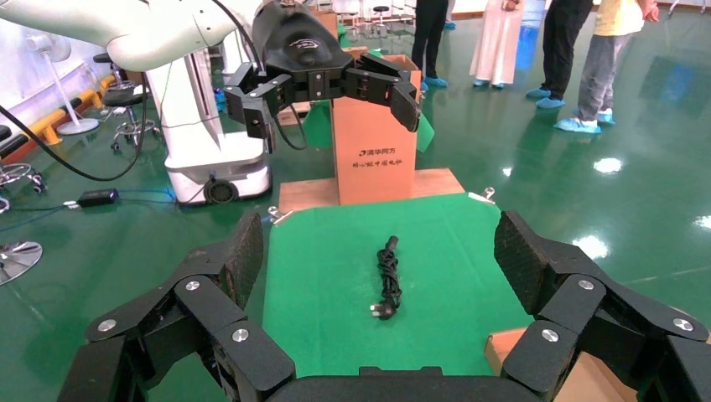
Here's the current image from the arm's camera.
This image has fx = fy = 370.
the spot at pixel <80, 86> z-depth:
389.3 centimetres
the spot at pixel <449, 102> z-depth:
371.1 centimetres
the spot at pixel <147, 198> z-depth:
256.6 centimetres
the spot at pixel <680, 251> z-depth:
183.2 centimetres
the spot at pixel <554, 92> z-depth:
334.7 centimetres
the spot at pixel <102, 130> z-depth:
358.3 centimetres
